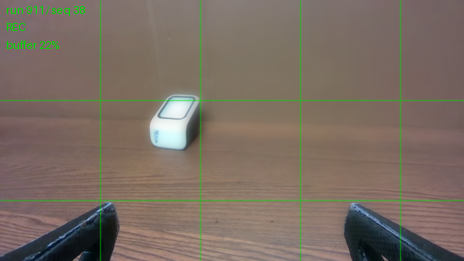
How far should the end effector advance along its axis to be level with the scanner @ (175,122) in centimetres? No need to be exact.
39
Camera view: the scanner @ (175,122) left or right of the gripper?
left
